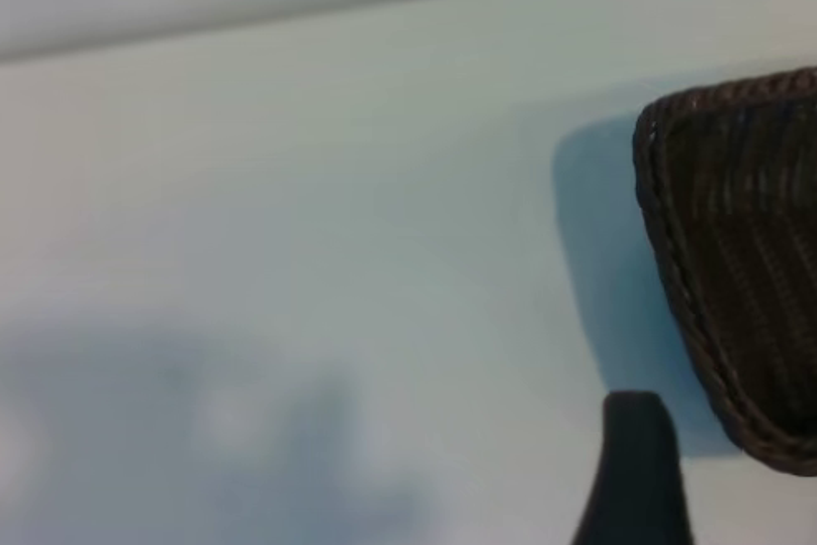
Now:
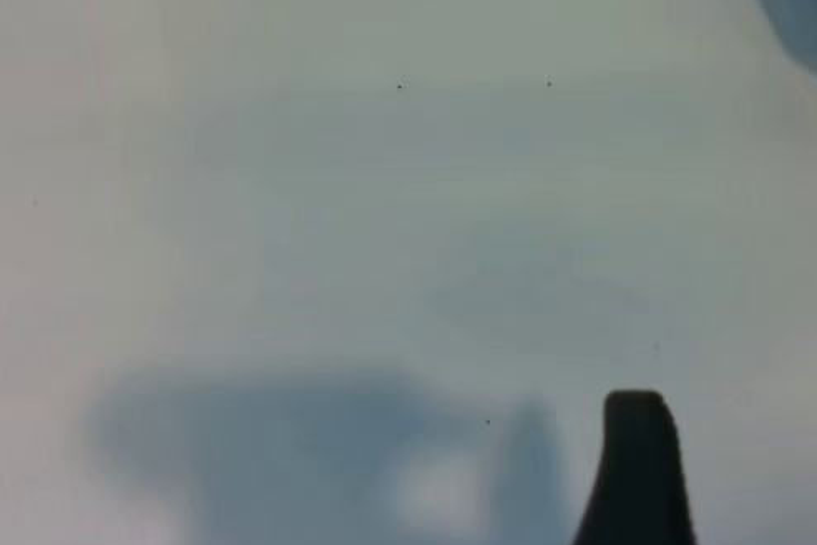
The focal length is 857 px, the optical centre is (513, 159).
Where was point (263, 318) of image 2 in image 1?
out of view
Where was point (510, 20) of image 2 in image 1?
[399, 421]
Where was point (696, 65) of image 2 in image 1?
[549, 448]
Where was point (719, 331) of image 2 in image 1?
out of view
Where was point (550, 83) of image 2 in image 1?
[436, 483]
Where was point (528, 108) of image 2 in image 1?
[421, 511]
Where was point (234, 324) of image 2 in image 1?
out of view
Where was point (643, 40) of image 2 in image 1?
[506, 428]
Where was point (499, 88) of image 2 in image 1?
[396, 494]
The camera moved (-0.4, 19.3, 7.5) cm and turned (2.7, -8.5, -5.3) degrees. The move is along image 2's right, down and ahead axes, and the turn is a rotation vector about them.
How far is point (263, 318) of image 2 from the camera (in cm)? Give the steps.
Match in image 1: out of view, so can't triangulate
Depth by eye ≈ 27.0 cm
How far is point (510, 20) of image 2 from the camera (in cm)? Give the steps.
Match in image 1: (399, 421)
Lens distortion: small
With the camera's turn undone = (399, 421) rotated by (-2.7, 8.5, 5.3) degrees = (500, 457)
Parallax in y = 457 - 20 = 437 px
Pixels from centre = 457 - 159 = 298 px
Depth = (focal length * move down - pixels from centre * move ahead) / parallax = (857 * 19.3 - 298 * 7.5) / 437 = (16540.1 - 2235) / 437 = 14305.1 / 437 = 32.7 cm
